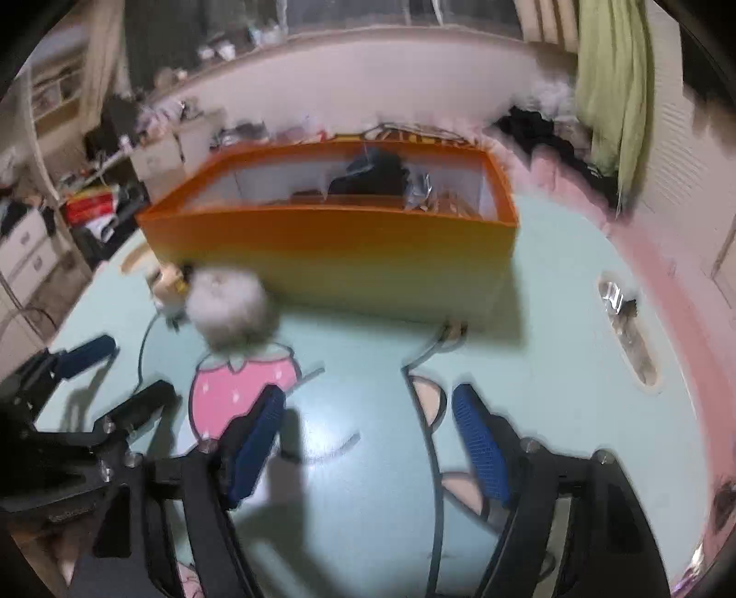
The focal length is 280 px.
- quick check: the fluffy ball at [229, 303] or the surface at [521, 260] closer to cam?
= fluffy ball at [229, 303]
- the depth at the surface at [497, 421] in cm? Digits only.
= 8.5
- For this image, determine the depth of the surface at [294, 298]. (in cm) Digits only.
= 16.8
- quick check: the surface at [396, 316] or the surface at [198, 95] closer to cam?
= surface at [396, 316]
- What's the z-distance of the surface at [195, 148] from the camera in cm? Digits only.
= 102.5
